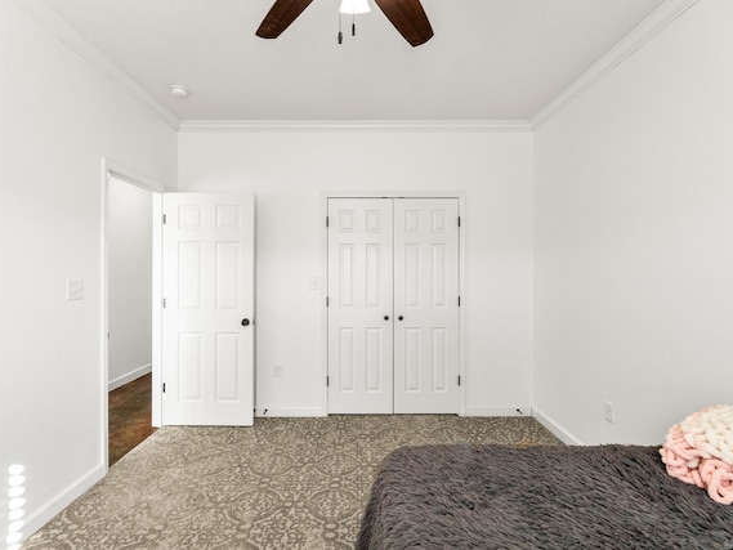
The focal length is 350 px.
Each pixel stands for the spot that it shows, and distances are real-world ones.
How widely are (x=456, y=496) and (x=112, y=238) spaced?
176 inches

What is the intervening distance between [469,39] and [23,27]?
236 centimetres

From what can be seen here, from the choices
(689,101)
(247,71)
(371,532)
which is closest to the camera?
(371,532)

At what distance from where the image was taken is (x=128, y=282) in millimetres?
4225

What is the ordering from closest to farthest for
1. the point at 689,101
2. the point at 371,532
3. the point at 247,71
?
the point at 371,532
the point at 689,101
the point at 247,71

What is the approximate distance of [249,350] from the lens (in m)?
3.05

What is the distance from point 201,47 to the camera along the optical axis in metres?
2.14

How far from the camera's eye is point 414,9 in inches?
52.2

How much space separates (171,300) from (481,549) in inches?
119

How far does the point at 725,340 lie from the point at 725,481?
0.81m

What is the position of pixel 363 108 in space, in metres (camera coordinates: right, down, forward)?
(-0.02, -1.42, 2.99)

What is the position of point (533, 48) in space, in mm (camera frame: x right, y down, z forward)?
(1044, -1416, 2198)

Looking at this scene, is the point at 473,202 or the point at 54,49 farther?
the point at 473,202

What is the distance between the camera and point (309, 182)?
10.7 ft

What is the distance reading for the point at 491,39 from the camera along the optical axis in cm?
210

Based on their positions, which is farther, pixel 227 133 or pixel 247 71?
pixel 227 133

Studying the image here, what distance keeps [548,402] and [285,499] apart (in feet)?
7.49

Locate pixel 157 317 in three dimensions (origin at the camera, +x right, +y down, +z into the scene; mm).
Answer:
(-1836, 373, 3060)

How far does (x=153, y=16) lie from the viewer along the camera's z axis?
1890 mm

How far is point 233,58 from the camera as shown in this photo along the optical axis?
89.0 inches

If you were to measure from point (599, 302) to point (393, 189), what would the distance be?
6.17 ft

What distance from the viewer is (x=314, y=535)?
1806 millimetres
